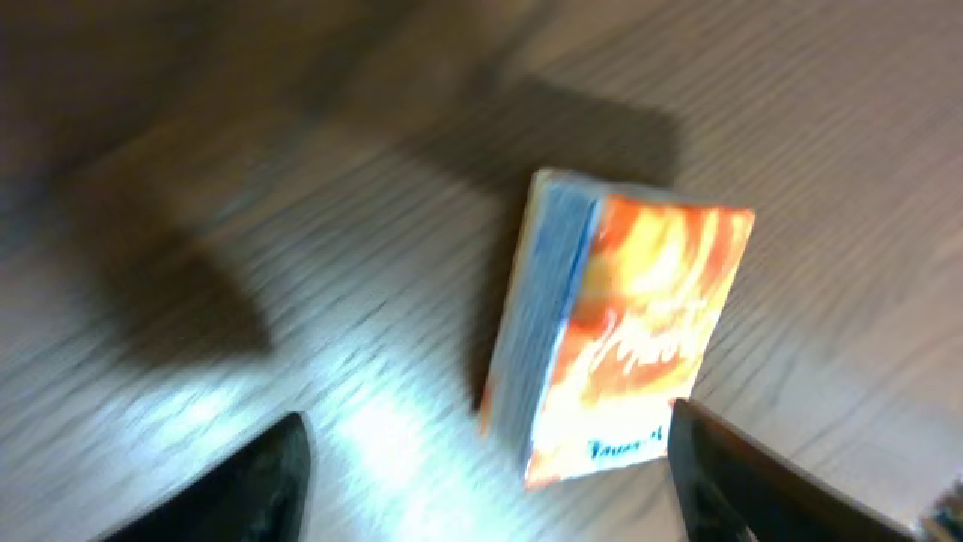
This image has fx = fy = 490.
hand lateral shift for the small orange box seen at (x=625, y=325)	1.3in right
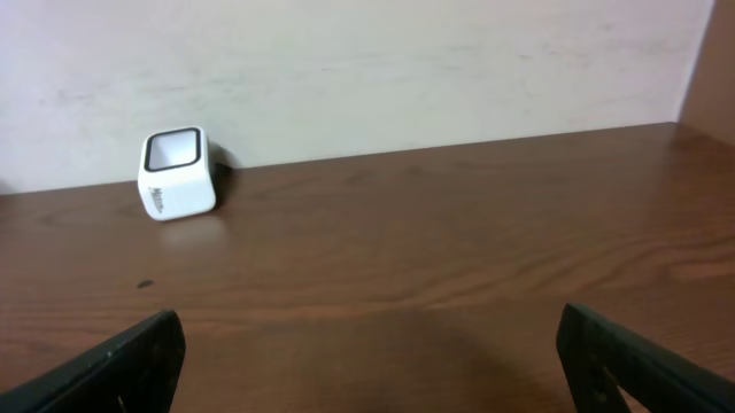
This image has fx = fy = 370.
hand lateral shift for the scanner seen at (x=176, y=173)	9.4in left
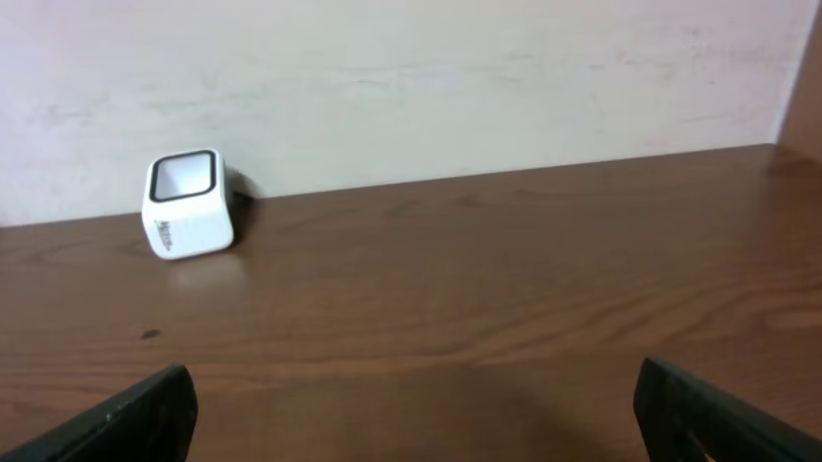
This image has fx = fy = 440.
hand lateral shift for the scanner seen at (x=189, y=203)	9.3in left
